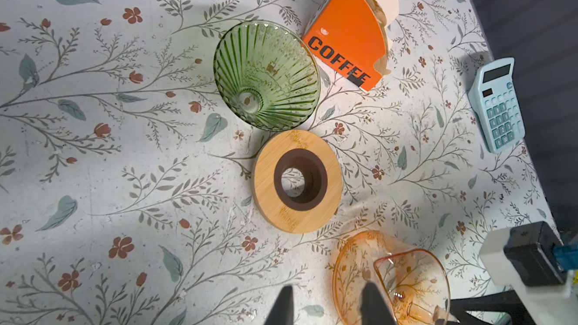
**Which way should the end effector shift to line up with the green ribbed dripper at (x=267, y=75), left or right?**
From what I can see, left.

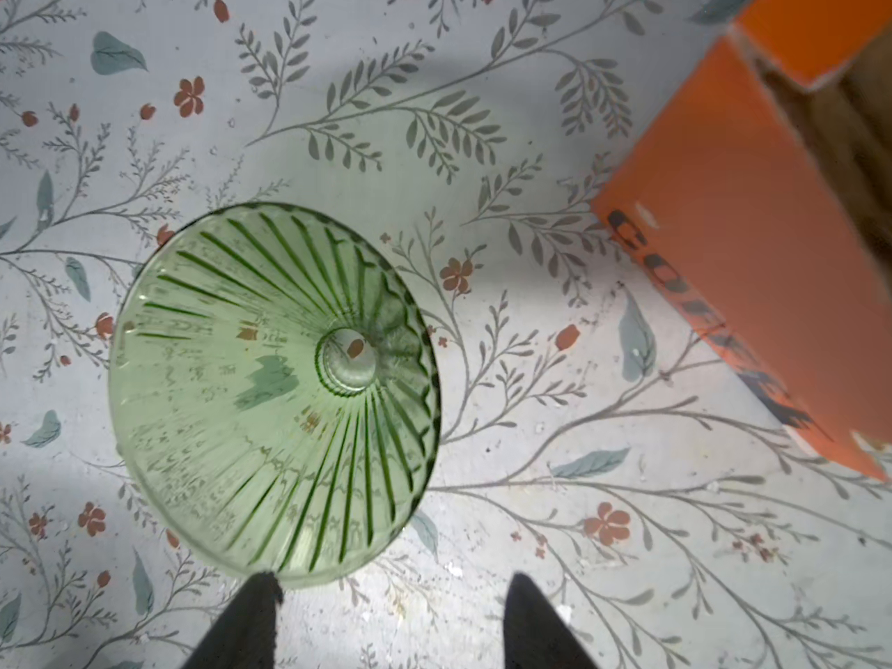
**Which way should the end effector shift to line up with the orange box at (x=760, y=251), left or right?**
From what I can see, right.

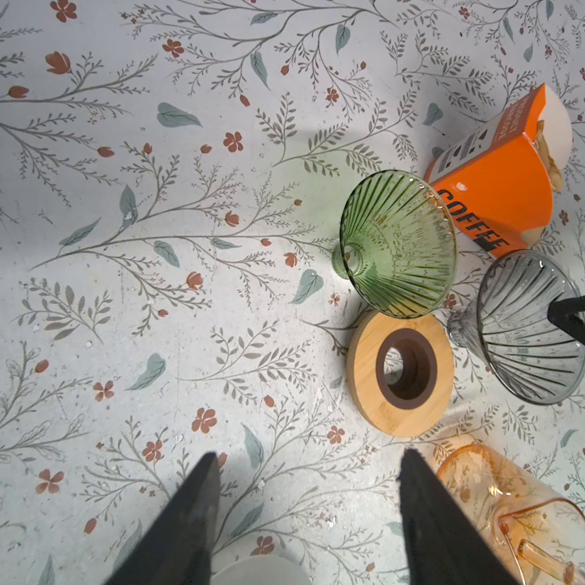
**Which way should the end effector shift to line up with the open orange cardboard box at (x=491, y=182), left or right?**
From what I can see, right.

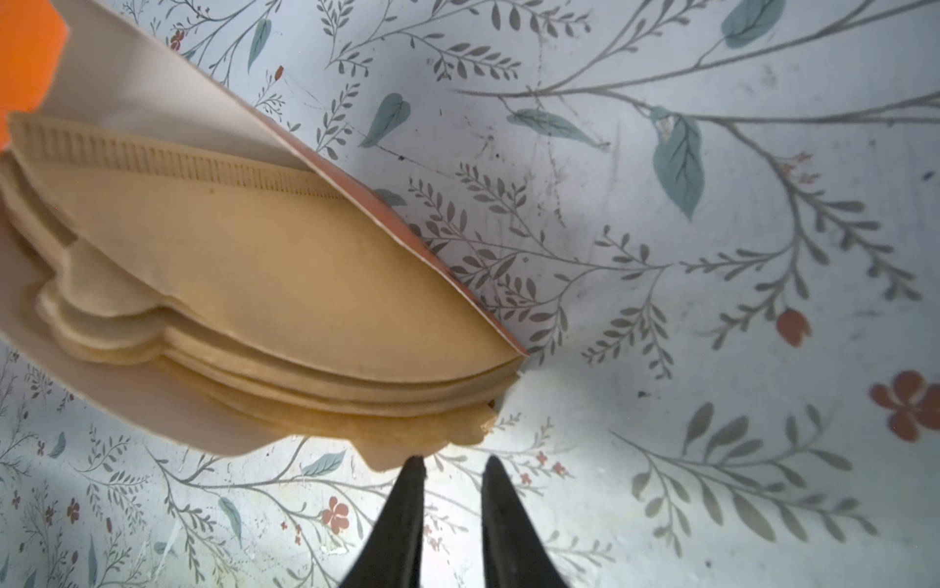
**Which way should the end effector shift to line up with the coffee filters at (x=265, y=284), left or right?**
From what I can see, left.

